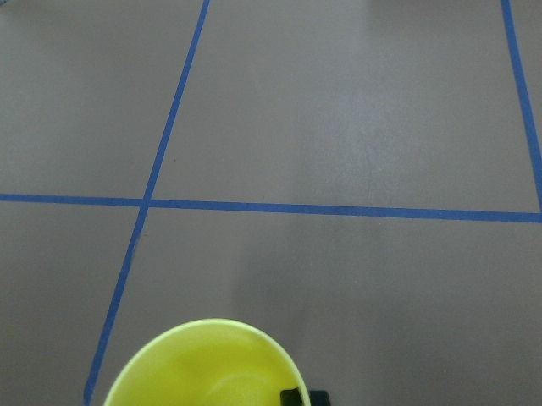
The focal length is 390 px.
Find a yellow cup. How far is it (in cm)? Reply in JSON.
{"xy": [213, 361], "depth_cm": 21.0}
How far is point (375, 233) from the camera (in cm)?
37.8
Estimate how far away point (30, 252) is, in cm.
43.5
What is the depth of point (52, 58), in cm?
58.1
